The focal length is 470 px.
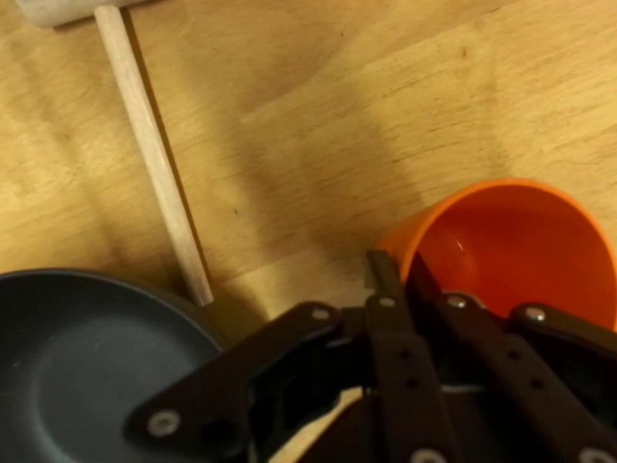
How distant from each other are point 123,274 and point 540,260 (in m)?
0.203

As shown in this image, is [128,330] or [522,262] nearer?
[522,262]

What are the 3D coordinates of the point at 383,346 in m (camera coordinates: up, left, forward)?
(-0.024, -0.016, 0.100)

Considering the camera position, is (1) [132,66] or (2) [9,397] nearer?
(1) [132,66]

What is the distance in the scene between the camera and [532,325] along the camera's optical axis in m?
0.116

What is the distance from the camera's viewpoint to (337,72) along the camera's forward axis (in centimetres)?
24.1

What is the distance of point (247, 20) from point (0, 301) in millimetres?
174

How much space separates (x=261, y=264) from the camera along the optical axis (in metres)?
0.254

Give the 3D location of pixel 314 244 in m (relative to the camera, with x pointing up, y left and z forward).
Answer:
(-0.007, -0.003, 0.253)

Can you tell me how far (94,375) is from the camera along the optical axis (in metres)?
0.257

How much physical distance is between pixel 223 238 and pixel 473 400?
0.179 metres

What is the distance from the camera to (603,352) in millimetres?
105

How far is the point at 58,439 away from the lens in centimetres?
26.2

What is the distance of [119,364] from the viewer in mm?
257

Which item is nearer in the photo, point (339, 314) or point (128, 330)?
point (339, 314)

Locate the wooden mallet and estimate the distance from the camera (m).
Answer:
(153, 151), 0.232 m

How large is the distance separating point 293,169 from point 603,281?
0.483 feet

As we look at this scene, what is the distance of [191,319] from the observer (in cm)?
18.9
